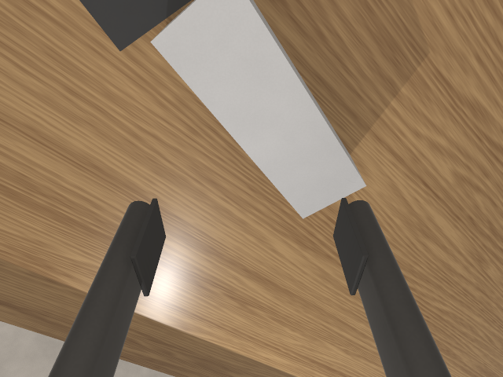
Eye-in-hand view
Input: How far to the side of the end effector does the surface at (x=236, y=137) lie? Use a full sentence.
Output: The TCP must translate sideways to align with the surface at (x=236, y=137), by 6 mm to the left.
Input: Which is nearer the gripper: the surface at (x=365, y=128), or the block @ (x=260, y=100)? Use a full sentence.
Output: Considering the surface at (x=365, y=128) and the block @ (x=260, y=100), the one nearest the gripper tips turns out to be the block @ (x=260, y=100).
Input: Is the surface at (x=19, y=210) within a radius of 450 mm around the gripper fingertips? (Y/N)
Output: Y
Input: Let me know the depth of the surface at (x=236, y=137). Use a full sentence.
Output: As far as I can tell, the surface at (x=236, y=137) is 158 mm from the camera.
